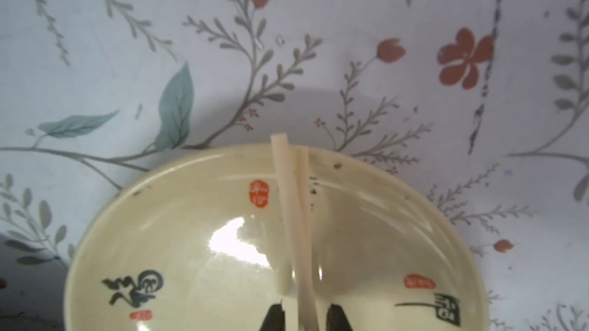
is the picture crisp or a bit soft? a bit soft and blurry
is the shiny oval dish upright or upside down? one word upright
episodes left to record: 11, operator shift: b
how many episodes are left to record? 11 episodes
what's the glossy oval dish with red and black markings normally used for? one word food
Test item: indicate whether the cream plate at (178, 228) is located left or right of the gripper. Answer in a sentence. For the cream plate at (178, 228), it's left.
